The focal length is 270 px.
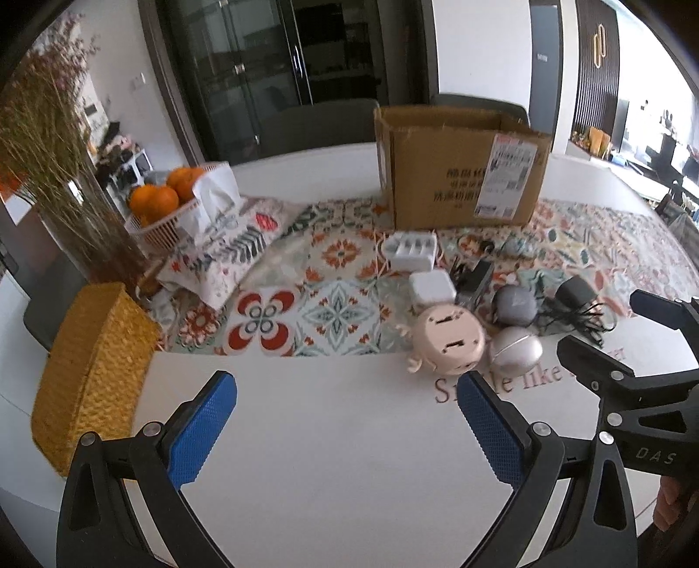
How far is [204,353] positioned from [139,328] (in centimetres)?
10.4

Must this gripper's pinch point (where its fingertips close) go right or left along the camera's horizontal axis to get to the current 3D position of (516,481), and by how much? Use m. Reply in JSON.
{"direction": "right", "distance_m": 0.050}

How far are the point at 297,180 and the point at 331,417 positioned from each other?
48.2cm

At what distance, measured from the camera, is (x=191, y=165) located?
4.648ft

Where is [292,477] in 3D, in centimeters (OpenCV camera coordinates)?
(-4.8, 16.1, 19.7)

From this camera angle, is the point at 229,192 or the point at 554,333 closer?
the point at 554,333

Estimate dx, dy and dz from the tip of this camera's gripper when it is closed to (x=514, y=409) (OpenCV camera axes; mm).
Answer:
(59, 5, -56)

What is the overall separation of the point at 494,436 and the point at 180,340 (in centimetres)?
36.0

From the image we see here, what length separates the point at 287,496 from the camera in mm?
186

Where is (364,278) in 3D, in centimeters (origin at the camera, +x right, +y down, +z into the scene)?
(2.2, -2.3, 32.9)

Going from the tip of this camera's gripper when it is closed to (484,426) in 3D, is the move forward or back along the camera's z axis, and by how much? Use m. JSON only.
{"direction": "back", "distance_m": 0.049}

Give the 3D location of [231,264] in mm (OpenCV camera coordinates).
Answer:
(-148, -42, 323)

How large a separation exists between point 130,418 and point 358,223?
43.0 centimetres

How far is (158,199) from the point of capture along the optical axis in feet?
1.206

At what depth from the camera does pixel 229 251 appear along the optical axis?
322mm

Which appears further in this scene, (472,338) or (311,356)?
(311,356)

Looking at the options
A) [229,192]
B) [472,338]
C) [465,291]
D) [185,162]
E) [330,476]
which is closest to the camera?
[330,476]

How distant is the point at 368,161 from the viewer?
552 mm

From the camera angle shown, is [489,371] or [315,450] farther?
[489,371]

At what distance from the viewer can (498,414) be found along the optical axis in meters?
0.075

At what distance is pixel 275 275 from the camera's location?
355 millimetres

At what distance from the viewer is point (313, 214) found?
1.433ft

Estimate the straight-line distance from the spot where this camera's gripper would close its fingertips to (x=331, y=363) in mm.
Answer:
139

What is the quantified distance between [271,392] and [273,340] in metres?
0.061

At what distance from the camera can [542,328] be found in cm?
24.8

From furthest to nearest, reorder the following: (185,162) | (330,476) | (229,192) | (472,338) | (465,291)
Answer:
1. (185,162)
2. (229,192)
3. (465,291)
4. (472,338)
5. (330,476)

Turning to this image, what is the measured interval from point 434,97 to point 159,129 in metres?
1.635
